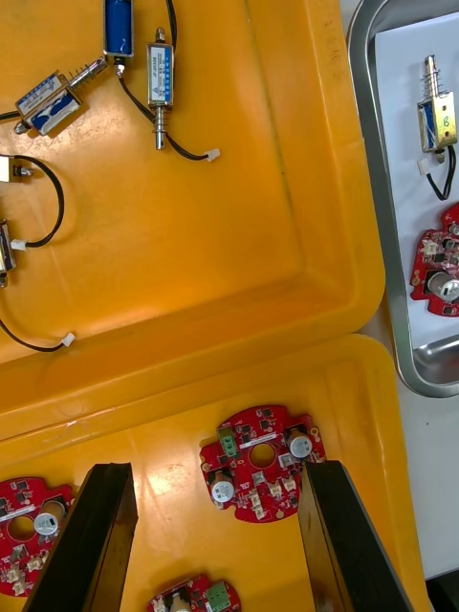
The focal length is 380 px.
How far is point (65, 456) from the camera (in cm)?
26.6
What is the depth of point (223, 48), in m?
0.214
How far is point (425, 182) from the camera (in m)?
0.248
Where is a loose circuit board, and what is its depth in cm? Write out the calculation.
Location: (258, 463)
Edge pixels: (235, 506), (287, 409)
Apparent size = √((287 - 235)² + (506 - 409)²) = 110 px
Actual size ≈ 8.3 cm
Distance = focal length × actual size / apparent size = 380 × 8.3 / 110 = 28.7 cm
